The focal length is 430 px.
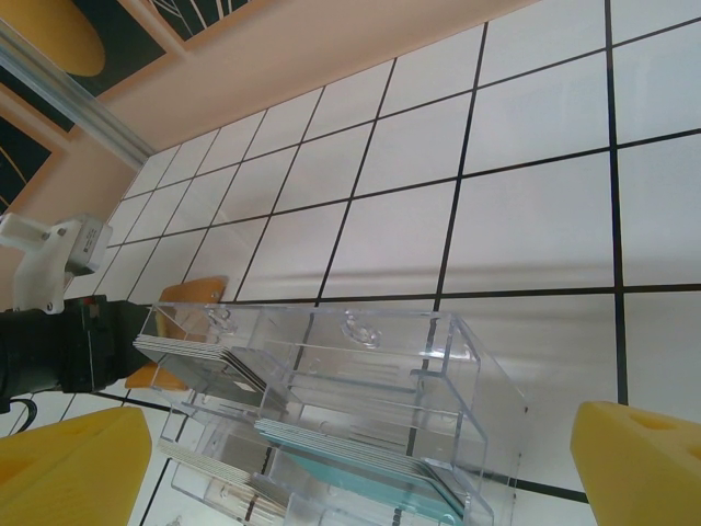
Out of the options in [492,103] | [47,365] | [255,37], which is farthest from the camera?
[255,37]

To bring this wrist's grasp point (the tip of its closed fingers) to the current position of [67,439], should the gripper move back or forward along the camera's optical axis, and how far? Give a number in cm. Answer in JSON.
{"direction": "back", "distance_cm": 1.8}

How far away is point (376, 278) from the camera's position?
1.027 feet

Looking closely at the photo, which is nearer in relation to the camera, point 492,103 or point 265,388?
point 265,388

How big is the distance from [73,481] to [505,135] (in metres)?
0.325

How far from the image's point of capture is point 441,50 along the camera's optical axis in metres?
0.427

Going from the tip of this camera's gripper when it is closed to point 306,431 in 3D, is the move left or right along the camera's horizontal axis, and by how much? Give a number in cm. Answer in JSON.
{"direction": "left", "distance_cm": 2.0}

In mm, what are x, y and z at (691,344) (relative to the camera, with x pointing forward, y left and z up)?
(190, -151, -34)

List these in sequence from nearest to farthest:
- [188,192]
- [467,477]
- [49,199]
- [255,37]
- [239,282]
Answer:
[467,477], [239,282], [255,37], [188,192], [49,199]

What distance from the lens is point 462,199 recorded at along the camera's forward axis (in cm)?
30.8

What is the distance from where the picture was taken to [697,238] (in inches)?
8.31

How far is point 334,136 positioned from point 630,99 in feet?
0.869

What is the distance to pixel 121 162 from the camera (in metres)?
0.777

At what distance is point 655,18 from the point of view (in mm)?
301

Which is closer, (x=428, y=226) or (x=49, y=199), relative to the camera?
(x=428, y=226)

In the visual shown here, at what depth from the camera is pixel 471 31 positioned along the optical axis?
0.419 metres

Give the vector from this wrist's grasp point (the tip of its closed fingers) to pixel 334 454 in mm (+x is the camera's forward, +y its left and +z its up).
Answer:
(76, 8, -39)

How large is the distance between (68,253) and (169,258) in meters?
0.241

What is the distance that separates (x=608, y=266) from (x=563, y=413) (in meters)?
0.082

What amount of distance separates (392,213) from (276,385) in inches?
6.88

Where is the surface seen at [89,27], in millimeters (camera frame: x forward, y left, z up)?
(590, 359, 330)

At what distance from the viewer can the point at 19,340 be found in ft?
0.889

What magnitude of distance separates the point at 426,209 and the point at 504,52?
0.562ft

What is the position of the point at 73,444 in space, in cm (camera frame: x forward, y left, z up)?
(7.3, 4.7, -3.0)

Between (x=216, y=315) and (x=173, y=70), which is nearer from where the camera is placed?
(x=216, y=315)

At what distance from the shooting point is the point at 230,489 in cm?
28.1

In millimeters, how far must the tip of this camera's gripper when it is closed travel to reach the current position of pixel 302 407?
137
